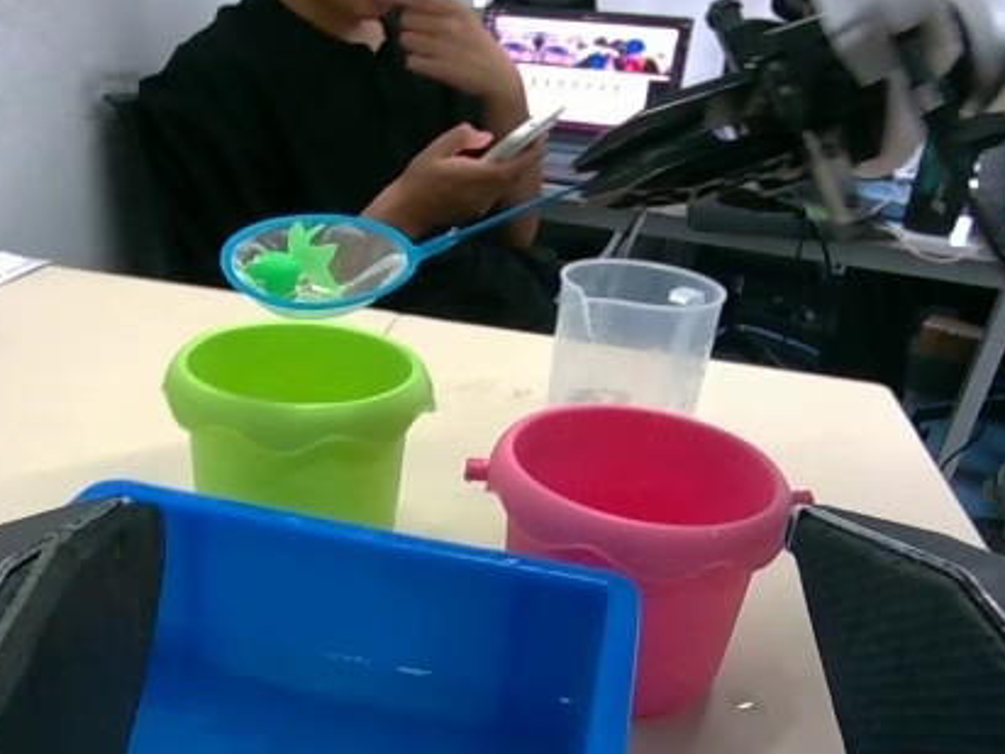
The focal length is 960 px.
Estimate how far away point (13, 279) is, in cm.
75.6
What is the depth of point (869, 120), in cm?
32.9
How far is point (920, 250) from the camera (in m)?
1.150
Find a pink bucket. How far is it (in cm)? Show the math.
Pixel: (650, 494)
Edge pixels: (572, 408), (735, 622)
Size in pixels = √((735 - 572)² + (622 - 408)²) = 269 px
True size ≈ 10.0 cm
Depth = focal length · true size / size in pixels = 960 · 10.0 / 269 = 35.7 cm
